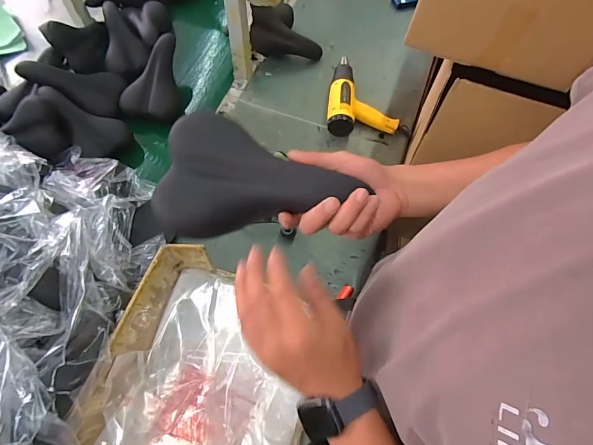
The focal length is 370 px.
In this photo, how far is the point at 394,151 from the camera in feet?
3.263

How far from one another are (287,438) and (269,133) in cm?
71.7

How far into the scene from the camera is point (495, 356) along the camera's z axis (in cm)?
22.0

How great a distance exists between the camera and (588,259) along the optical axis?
18.6 cm

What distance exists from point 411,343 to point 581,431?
146 millimetres

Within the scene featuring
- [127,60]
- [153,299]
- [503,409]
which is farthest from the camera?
[127,60]

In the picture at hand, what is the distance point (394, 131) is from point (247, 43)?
1.542 ft

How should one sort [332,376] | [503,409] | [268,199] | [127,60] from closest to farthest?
1. [503,409]
2. [332,376]
3. [268,199]
4. [127,60]

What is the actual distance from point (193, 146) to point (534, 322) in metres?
0.390

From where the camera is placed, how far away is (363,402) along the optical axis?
35.5 centimetres

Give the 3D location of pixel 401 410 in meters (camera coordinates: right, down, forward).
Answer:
(0.090, 0.161, 0.313)

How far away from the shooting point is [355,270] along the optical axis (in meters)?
0.845

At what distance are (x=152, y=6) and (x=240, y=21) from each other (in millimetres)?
380

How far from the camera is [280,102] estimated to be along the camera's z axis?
1.060 meters

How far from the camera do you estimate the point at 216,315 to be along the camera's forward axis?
2.346 feet

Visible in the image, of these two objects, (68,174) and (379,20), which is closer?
(68,174)

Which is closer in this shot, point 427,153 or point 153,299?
point 153,299

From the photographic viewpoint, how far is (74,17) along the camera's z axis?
3.743 feet

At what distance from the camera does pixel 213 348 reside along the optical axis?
0.678 metres

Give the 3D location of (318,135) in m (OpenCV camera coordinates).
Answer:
(0.059, -0.240, 1.004)

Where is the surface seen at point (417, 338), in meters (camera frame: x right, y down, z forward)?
(0.100, 0.096, 0.302)

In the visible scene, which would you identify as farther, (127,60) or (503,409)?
(127,60)

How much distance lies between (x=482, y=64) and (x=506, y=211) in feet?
1.718
